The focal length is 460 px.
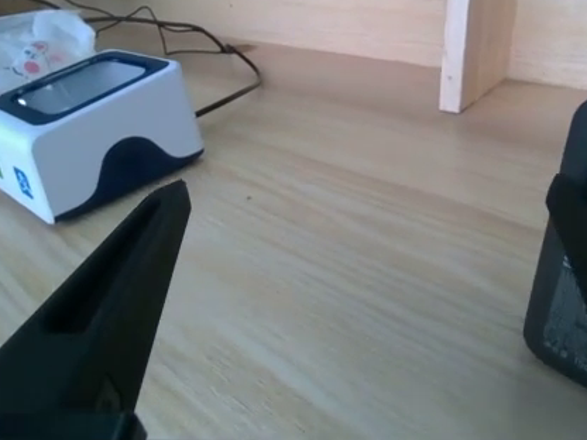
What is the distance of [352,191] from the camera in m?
0.28

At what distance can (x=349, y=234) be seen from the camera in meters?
0.24

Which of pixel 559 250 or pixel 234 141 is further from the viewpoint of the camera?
pixel 234 141

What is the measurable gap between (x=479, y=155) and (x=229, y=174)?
17.0 cm

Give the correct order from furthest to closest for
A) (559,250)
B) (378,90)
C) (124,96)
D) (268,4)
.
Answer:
(268,4) > (378,90) > (124,96) > (559,250)

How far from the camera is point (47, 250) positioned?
26.9cm

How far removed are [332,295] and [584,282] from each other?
4.78 inches

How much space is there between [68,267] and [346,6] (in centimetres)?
42.6

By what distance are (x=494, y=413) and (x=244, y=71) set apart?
470 mm

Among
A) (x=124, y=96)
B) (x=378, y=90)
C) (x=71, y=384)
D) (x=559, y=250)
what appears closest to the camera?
(x=71, y=384)

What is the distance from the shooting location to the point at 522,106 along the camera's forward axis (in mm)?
365

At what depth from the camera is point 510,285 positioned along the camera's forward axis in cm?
19.7

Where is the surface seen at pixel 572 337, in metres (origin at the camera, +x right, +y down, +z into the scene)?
(0.093, 0.040, 0.145)

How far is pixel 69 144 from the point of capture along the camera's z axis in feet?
0.89

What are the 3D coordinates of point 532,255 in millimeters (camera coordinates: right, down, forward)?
(114, 17, 209)

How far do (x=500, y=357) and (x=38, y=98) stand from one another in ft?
1.02

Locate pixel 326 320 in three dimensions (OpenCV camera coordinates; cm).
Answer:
(1.4, 4.3, 19.6)

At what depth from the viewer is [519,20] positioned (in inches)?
15.93

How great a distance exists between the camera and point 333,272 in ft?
0.73

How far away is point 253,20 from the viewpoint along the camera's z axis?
64.2 centimetres

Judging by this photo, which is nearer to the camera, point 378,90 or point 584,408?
point 584,408

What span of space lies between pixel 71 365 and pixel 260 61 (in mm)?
536
